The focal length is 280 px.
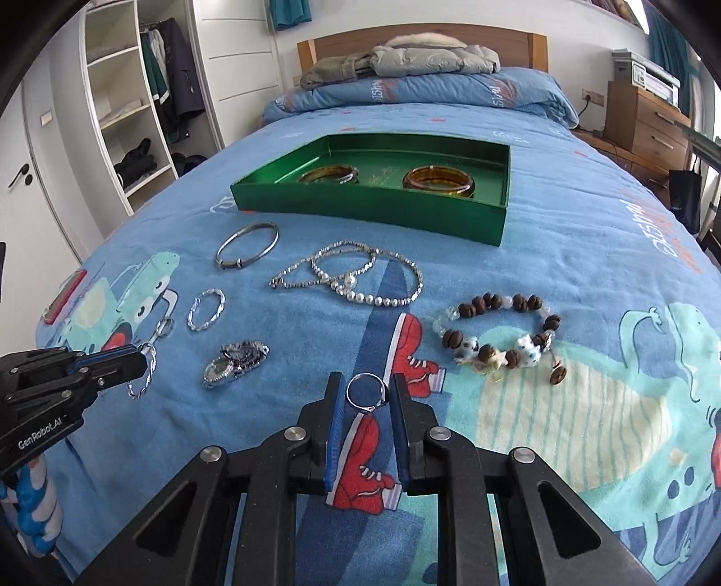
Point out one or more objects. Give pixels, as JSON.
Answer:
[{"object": "brown bead bracelet", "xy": [495, 334]}, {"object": "bangle", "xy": [142, 387]}, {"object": "small silver ring", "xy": [360, 405]}]

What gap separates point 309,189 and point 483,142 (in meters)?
0.258

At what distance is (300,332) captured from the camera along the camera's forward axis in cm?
16.7

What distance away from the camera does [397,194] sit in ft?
0.687

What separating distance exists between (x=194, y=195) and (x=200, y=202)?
0.083m

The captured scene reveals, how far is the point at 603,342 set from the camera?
126mm

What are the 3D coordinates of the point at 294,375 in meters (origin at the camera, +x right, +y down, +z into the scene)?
(-0.041, 0.038, 0.149)

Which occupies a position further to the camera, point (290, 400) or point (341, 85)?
point (341, 85)

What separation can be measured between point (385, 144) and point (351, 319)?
0.342m

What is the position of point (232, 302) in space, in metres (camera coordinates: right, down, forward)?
(-0.104, -0.004, 0.198)

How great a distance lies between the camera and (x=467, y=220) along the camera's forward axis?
0.648 ft

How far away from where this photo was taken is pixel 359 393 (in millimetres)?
137

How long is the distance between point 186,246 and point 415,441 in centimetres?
33.0

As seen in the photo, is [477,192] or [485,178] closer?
[477,192]

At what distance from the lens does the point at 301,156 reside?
37.7 centimetres

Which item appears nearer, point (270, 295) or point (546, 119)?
point (270, 295)

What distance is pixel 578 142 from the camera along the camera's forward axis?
542 mm

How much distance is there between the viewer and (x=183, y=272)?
24.5cm
